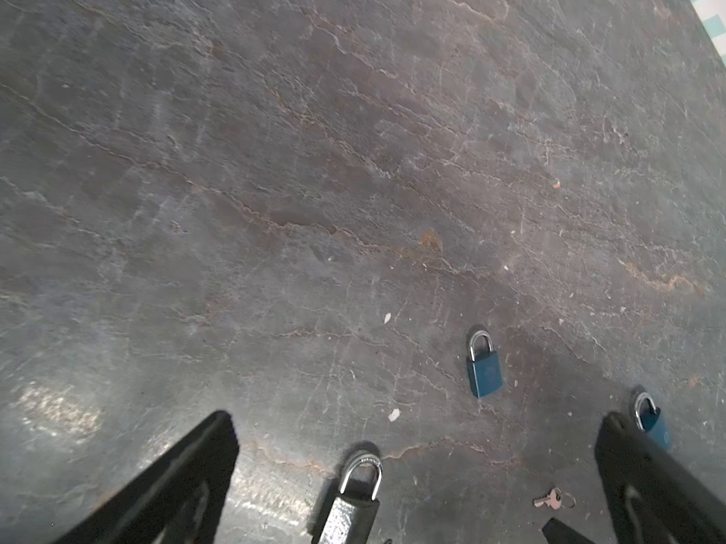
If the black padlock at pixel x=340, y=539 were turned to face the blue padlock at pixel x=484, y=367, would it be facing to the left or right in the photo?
right
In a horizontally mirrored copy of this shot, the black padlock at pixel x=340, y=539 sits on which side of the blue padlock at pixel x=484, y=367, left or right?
right
